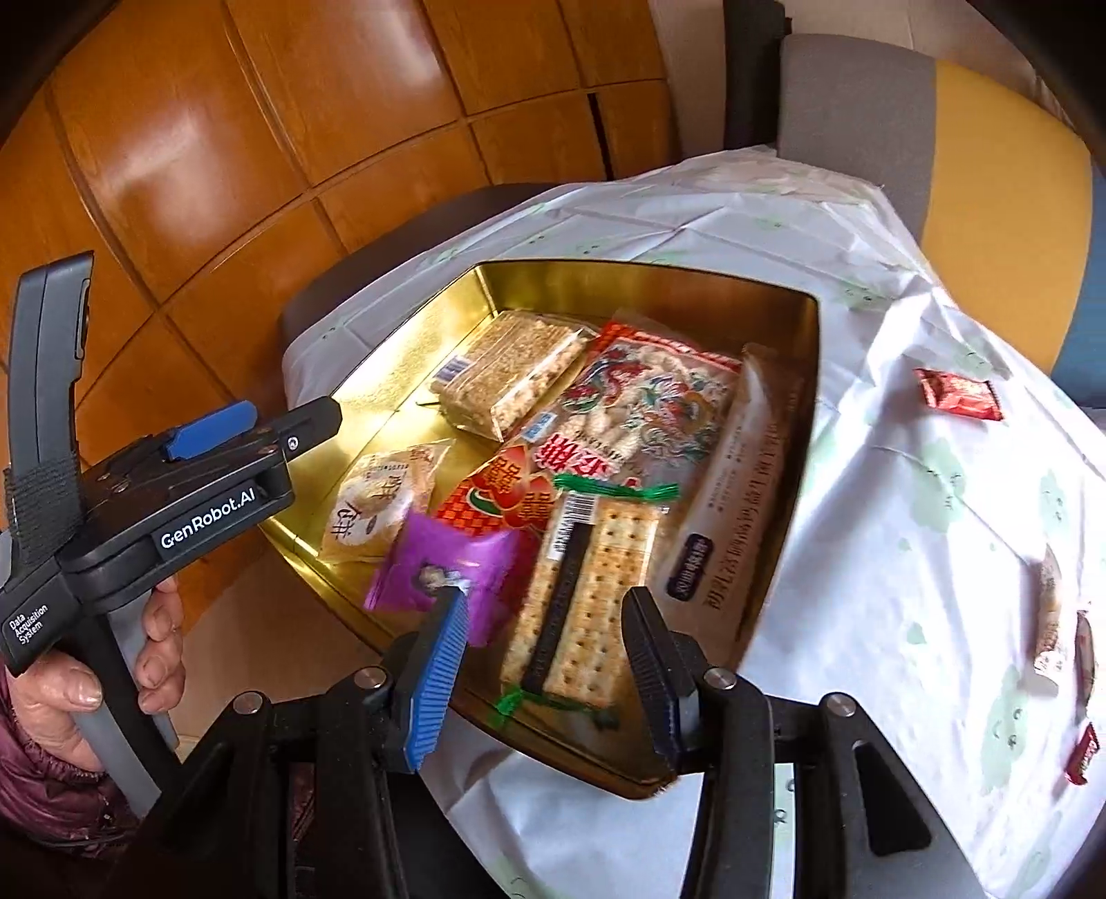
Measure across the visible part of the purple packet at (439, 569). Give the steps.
Real size ~ 5.6 cm
Edge pixels: (389, 552), (502, 590)
Apparent size = sqrt((502 - 389)**2 + (590 - 552)**2) = 119 px
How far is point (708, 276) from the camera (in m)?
0.237
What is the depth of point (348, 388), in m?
0.270
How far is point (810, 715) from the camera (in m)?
0.066
